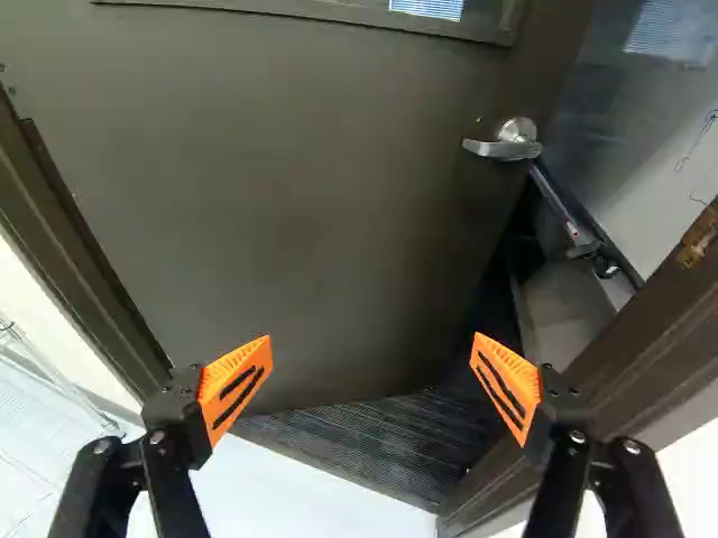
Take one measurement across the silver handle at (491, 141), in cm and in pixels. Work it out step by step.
True size ≈ 15.1 cm
Opposite edges: (462, 145), (536, 136)
Size in the image = √((536 - 462)² + (145 - 136)²) = 75 px
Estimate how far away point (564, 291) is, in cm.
122.9
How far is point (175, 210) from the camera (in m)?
0.508
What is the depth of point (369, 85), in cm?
43.4
